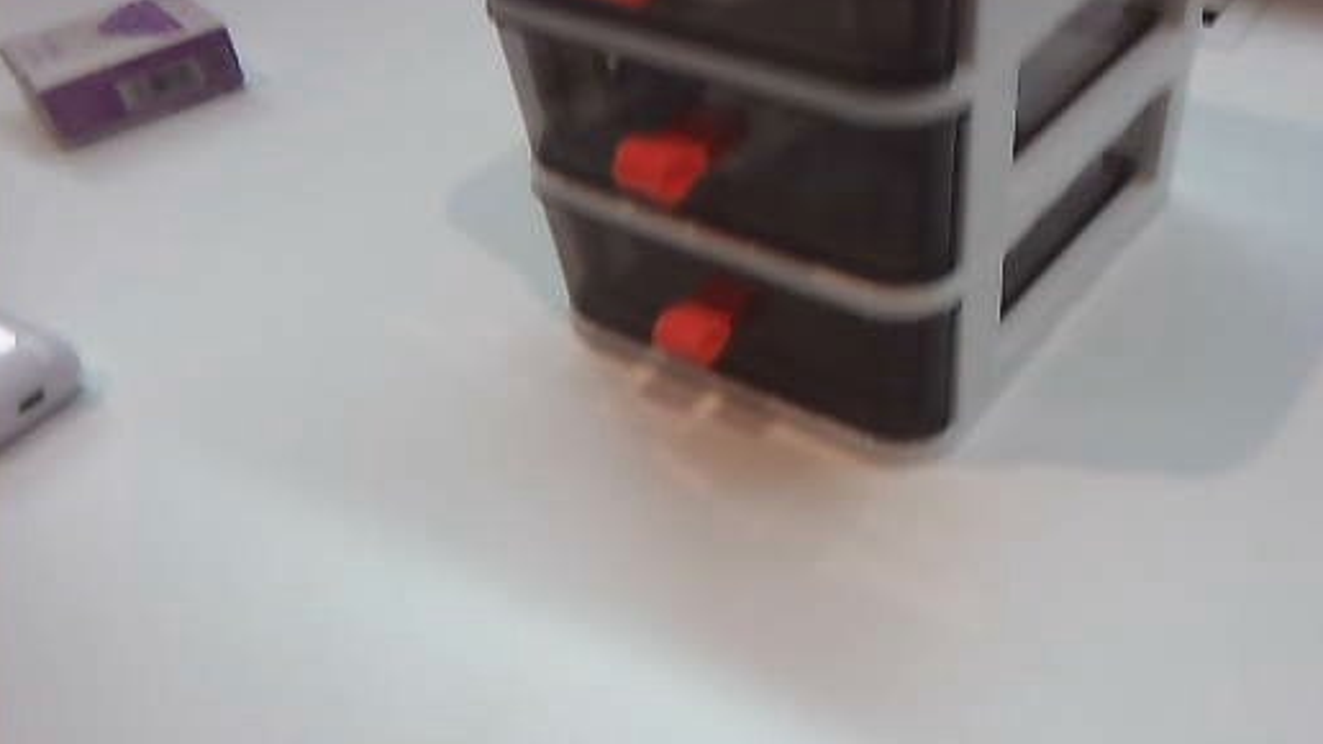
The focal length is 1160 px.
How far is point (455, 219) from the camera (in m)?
0.412
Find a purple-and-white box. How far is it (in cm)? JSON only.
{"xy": [147, 57], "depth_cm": 45.2}
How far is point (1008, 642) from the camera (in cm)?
27.0
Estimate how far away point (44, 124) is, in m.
0.449
